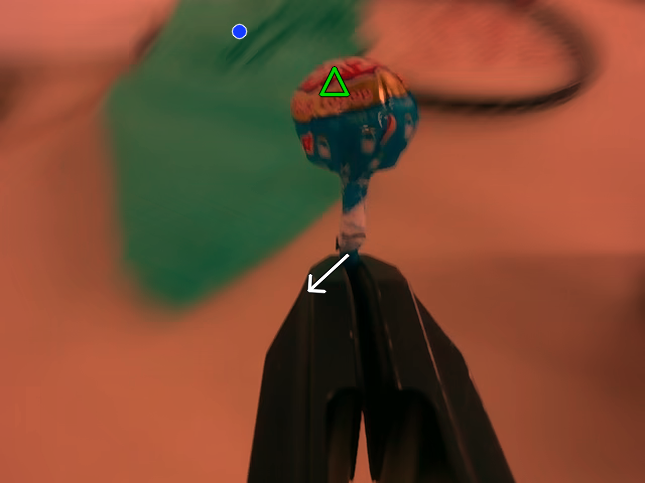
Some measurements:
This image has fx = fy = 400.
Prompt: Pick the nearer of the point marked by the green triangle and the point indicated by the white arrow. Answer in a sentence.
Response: The point indicated by the white arrow is in front.

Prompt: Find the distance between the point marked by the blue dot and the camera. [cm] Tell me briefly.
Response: About 32.8 cm.

